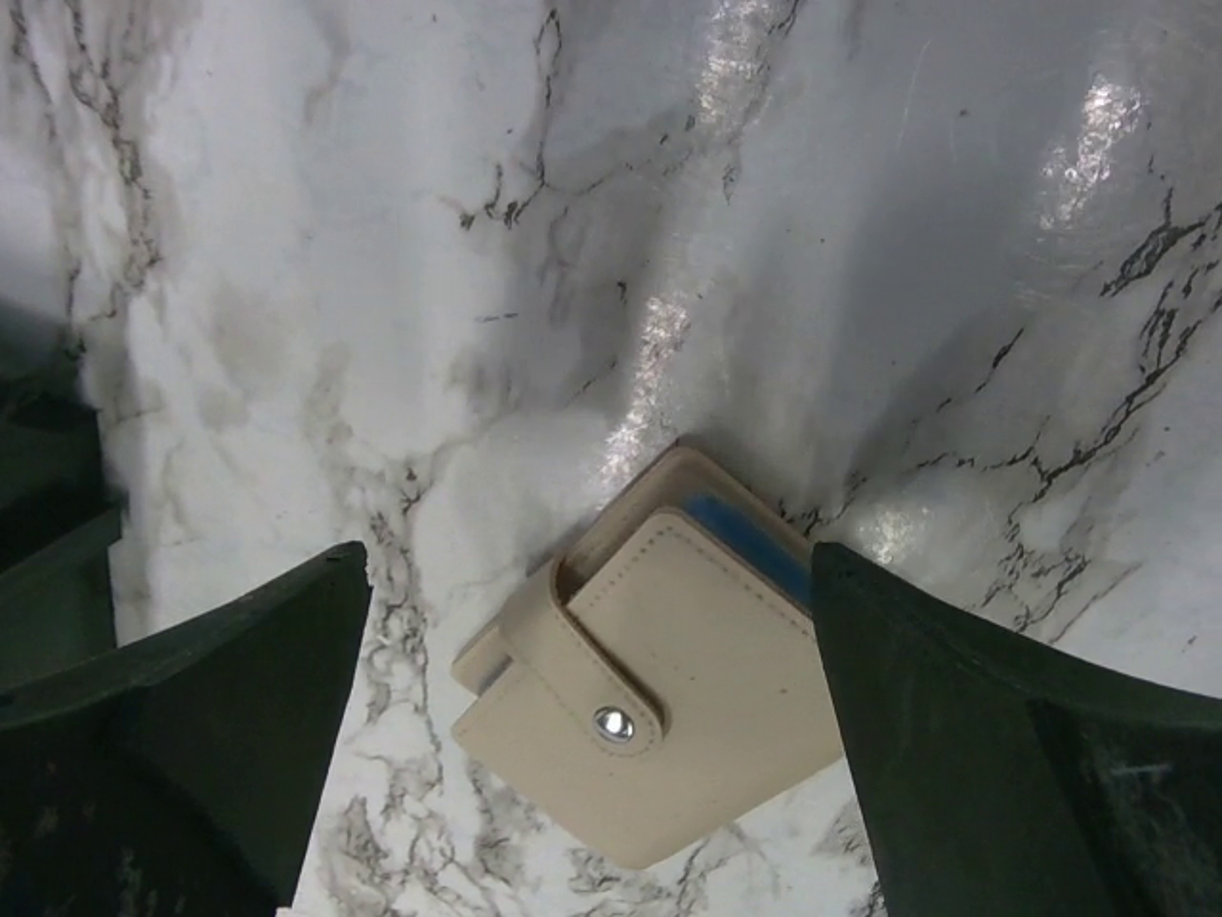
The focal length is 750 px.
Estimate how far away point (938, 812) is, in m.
0.090
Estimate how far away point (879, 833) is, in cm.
11.2
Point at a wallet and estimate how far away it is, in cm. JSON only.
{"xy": [646, 682], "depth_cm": 17.0}
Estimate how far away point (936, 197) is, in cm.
12.9
